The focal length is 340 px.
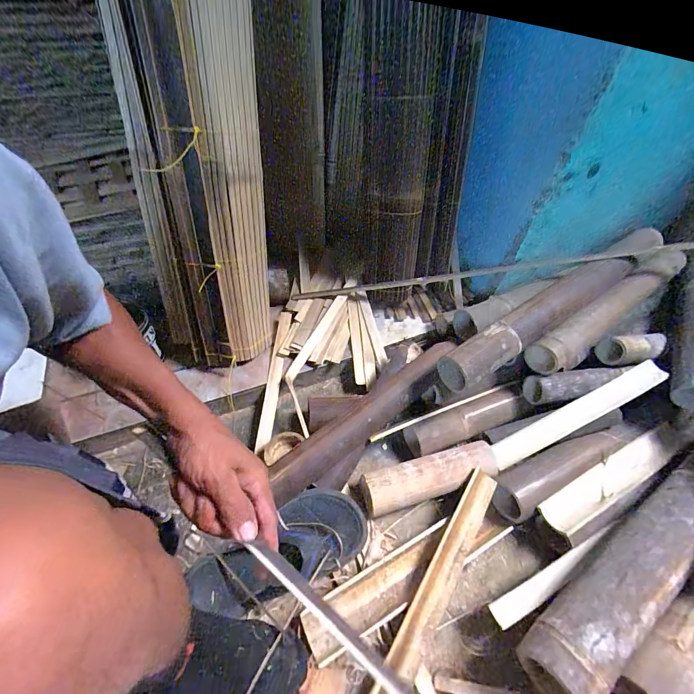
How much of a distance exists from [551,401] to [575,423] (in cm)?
5.3

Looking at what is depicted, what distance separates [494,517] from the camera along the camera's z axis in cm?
58.2

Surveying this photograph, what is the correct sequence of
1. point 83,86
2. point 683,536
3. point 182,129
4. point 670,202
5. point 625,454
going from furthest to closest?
point 670,202
point 625,454
point 83,86
point 683,536
point 182,129

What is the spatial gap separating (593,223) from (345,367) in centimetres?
61.2

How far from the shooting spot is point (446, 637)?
506 mm

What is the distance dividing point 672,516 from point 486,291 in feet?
1.663

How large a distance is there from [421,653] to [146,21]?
881 mm

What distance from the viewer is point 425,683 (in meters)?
0.468

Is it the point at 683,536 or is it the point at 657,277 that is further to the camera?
the point at 657,277

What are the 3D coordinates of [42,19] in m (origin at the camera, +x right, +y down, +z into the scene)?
(-0.412, -0.442, 0.456)

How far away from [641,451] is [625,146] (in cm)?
54.3

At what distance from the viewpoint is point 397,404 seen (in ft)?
2.037

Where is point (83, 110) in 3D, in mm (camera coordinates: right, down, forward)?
(-432, -389, 554)

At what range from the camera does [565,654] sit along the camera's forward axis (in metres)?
0.389

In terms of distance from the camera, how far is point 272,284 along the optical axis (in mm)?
762

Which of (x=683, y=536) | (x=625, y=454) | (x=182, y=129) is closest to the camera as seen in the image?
(x=182, y=129)

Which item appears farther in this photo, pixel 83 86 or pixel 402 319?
pixel 402 319

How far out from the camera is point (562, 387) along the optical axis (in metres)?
0.648

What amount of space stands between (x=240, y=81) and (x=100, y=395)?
22.75 inches

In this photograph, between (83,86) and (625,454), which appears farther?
(625,454)

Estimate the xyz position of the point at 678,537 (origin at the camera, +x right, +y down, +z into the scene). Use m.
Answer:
(0.456, 0.262, 0.464)

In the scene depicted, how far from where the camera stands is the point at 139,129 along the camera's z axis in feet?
1.557

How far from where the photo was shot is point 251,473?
0.318 metres
